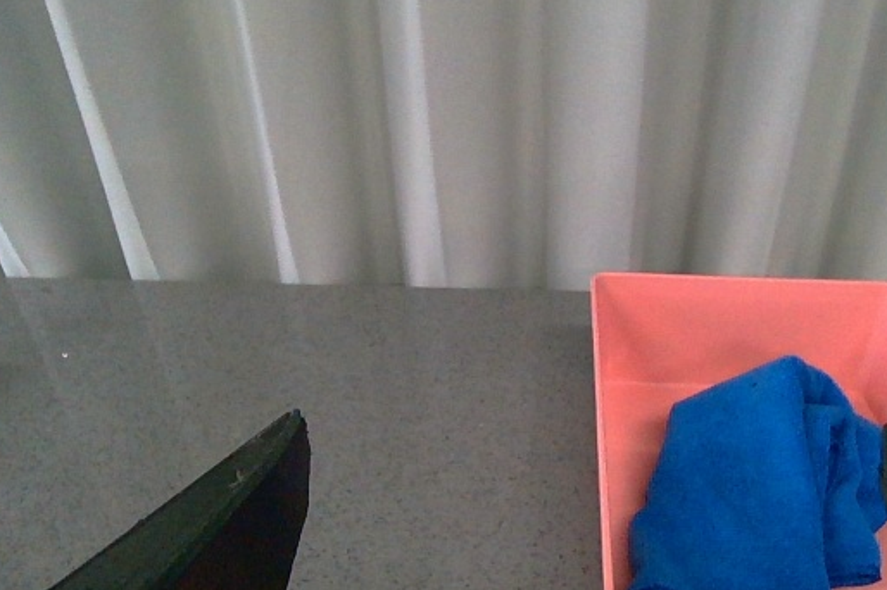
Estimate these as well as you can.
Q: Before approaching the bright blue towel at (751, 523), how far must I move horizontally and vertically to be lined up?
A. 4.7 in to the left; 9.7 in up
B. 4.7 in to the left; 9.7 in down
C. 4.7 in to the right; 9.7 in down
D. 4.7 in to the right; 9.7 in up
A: C.
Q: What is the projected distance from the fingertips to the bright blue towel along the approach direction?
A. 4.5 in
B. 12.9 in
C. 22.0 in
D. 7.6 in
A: D.
